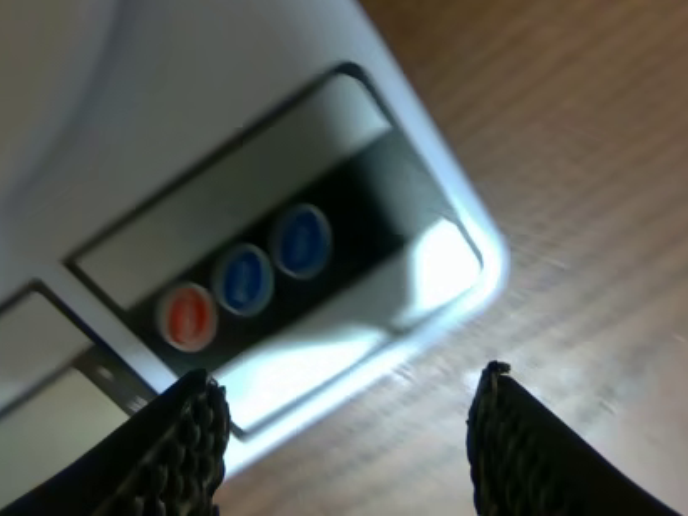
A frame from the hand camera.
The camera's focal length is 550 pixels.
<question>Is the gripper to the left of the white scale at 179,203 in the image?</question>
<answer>nope</answer>
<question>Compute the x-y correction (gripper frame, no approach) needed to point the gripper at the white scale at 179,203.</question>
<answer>left by 1.2 inches, then up by 1.2 inches</answer>
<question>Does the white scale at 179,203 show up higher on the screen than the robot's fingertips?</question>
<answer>yep</answer>
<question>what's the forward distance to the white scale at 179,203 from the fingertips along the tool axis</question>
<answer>0.8 inches</answer>
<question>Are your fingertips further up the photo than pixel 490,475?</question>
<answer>yep</answer>
